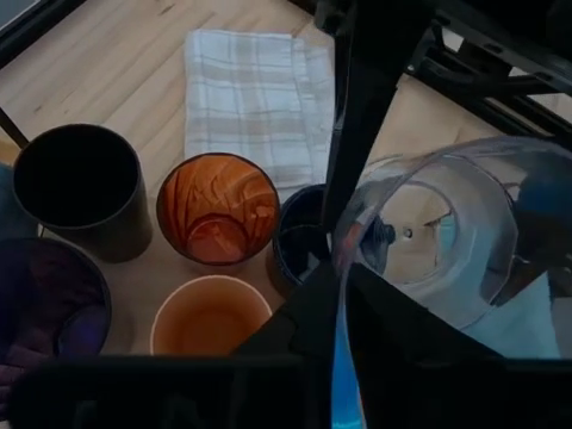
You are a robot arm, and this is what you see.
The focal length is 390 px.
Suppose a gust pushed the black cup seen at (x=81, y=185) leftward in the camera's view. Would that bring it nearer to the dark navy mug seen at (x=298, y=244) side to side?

no

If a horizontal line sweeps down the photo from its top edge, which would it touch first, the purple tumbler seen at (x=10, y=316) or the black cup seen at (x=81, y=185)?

the black cup

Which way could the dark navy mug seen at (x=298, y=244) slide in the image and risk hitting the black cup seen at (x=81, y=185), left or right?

left

